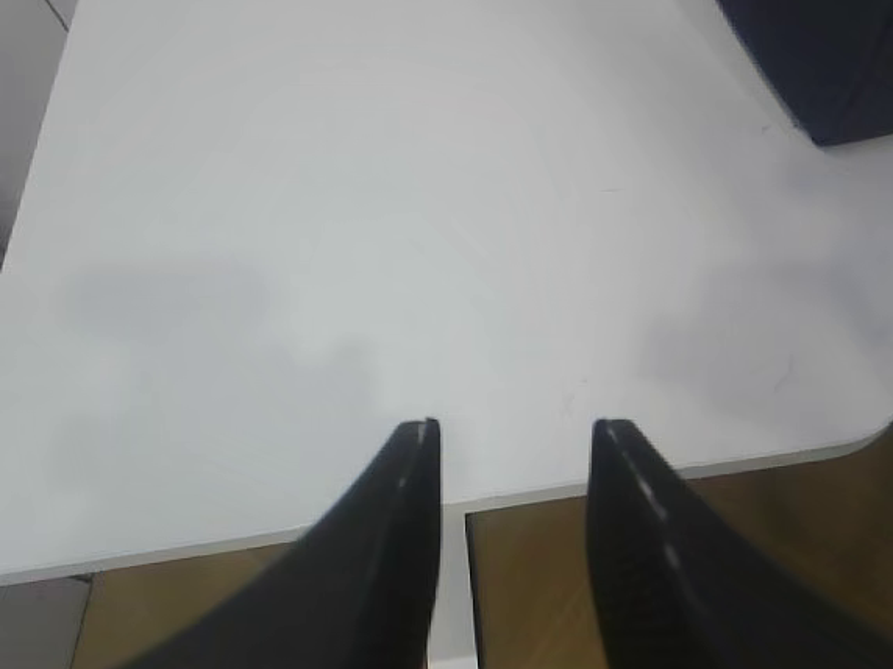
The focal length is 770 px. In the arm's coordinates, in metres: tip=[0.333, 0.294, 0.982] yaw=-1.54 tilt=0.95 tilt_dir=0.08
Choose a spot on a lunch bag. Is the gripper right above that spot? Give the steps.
Lunch bag: pixel (851, 19)
Spot straight below the gripper: (543, 647)
Gap right in the picture ≈ 0.126 m
Gap up in the picture ≈ 0.211 m
Picture right, in the arm's axes = (cos(yaw), sin(yaw)) = (cos(-1.54), sin(-1.54)) = (0.031, -1.000)
Picture up, in the arm's axes = (-sin(yaw), cos(yaw)) = (1.000, 0.031)
Move = gap right × picture right + gap up × picture up = 0.126 × (0.031, -1.000) + 0.211 × (1.000, 0.031) = (0.215, -0.119) m
Target = tip + move = (0.333, 0.294) + (0.215, -0.119) = (0.548, 0.175) m
Length of the move = √(0.215² + (-0.119)²) = 0.246 m
Lined up (within 0.02 m)? 0.246 ≥ 0.02, so no
